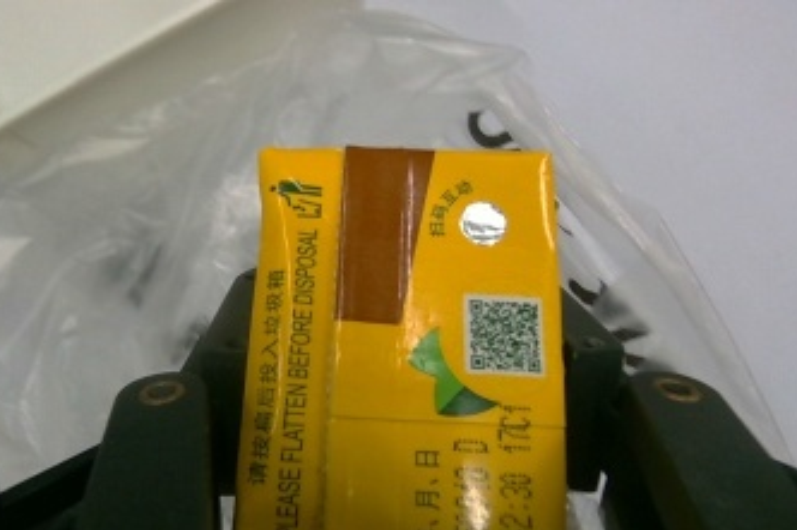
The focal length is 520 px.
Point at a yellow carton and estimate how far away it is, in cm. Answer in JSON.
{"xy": [433, 495], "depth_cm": 6.9}
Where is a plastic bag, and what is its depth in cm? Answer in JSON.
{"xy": [106, 243], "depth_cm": 19.4}
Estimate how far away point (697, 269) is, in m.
0.231
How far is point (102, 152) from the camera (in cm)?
18.2
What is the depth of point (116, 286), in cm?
20.2
